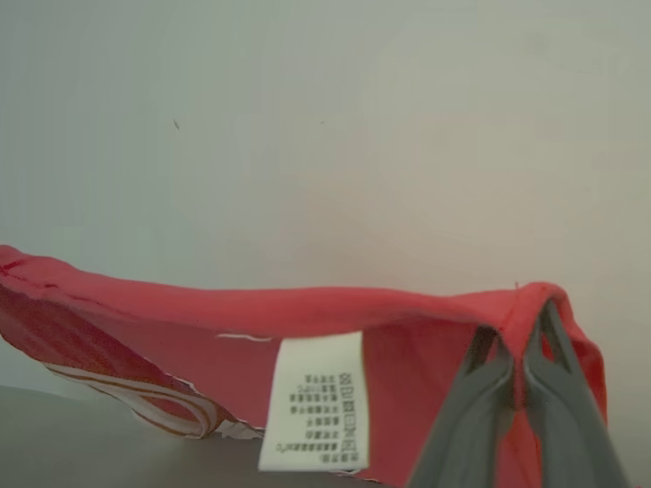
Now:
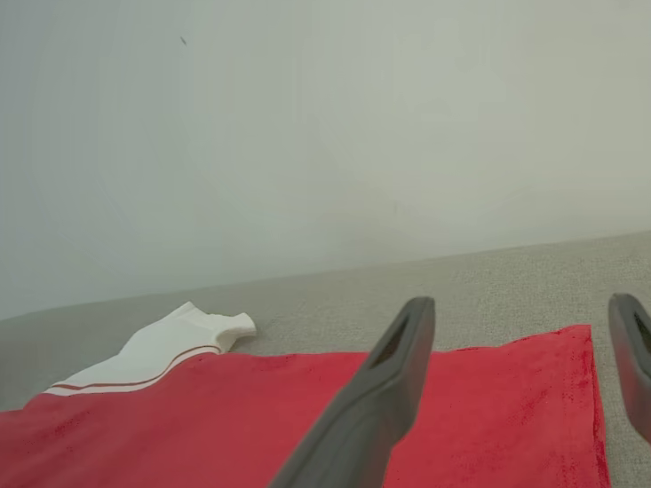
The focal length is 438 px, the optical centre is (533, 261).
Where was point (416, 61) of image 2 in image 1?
[408, 215]
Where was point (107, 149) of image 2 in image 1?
[50, 230]
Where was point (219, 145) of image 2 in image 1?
[166, 255]
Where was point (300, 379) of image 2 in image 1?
out of view
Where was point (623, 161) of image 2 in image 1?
out of view
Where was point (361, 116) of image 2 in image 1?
[332, 262]
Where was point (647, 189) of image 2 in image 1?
out of view
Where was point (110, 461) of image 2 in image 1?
out of view
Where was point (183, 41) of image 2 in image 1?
[139, 136]
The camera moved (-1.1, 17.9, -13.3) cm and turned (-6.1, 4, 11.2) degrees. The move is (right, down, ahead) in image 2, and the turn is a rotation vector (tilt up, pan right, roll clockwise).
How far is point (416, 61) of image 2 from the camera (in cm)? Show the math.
Same point in image 1: (408, 215)
Lens distortion: small
Without the rotation = (408, 215) rotated by (6.1, -4, -11.2) degrees = (361, 195)
Disparity in y = 195 − 61 = 134 px
Pixels from centre = 195 − 261 = -66 px
Depth = (focal length × move down − pixels from centre × move ahead) ÷ disparity = (438 × 17.9 − (-66) × (-13.3)) ÷ 134 = (7840.2 − 877.8) ÷ 134 = 6962.4 ÷ 134 = 52.0 cm
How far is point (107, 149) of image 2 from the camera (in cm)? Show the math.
Same point in image 1: (50, 230)
Lens distortion: too large to triangulate
Depth ≈ 56.2 cm
